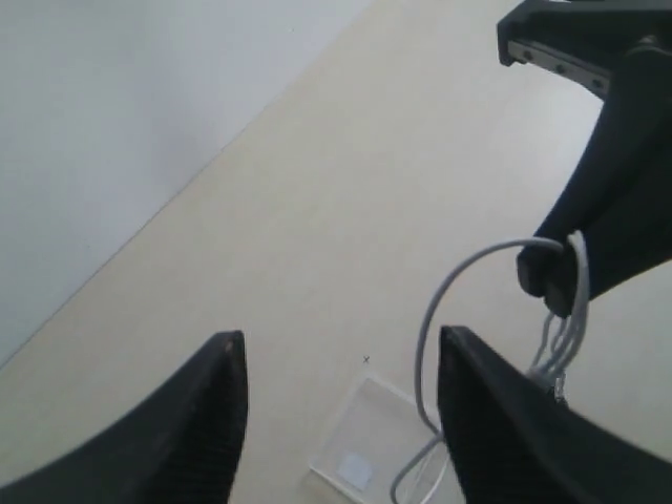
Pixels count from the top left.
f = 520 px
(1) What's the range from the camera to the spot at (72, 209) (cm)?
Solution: 64 centimeters.
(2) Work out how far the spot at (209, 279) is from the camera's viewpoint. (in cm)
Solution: 67 centimeters.
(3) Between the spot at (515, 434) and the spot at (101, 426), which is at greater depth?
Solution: The spot at (101, 426).
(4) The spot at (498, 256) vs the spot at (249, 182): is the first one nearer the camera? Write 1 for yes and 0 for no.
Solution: 1
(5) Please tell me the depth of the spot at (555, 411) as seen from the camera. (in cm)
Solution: 8 centimeters.
